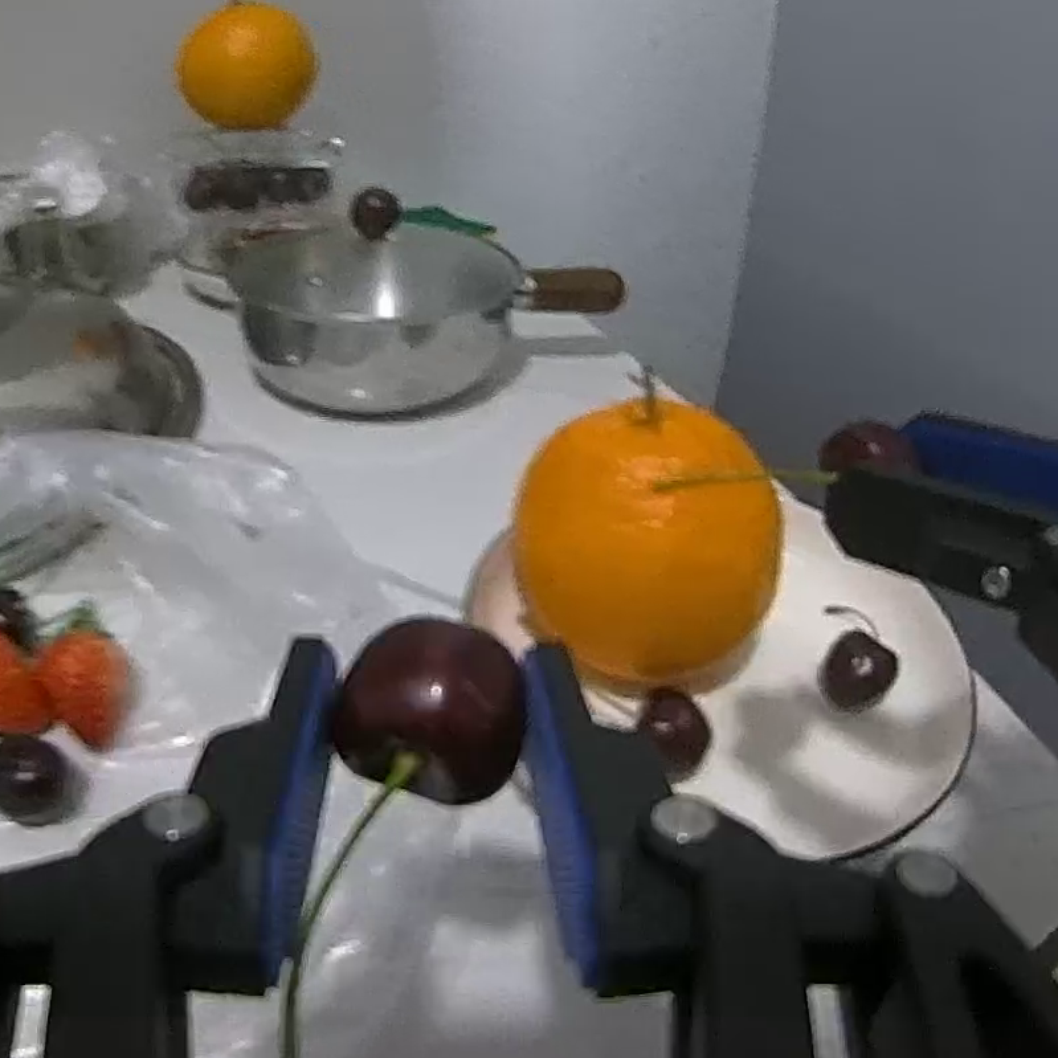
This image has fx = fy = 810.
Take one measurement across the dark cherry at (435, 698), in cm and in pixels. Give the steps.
Physical size ≈ 2.5 cm
Endpoints: (406, 788), (461, 622)
Apparent size = √((461 - 406)² + (788 - 622)²) = 175 px
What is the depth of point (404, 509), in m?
0.364
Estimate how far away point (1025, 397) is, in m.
0.373
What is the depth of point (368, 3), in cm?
60.0
